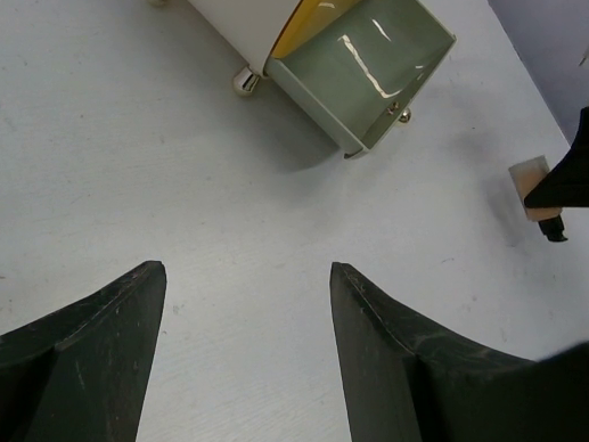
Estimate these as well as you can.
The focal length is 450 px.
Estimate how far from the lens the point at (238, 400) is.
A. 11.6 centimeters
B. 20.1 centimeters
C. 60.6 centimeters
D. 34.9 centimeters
D
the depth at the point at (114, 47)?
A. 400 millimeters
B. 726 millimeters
A
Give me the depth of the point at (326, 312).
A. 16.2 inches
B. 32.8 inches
A
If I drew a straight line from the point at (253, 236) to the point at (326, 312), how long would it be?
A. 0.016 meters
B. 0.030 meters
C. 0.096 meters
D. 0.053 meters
C
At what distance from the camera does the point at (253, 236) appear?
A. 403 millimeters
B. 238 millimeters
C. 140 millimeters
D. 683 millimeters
A
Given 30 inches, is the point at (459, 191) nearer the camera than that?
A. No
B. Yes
B
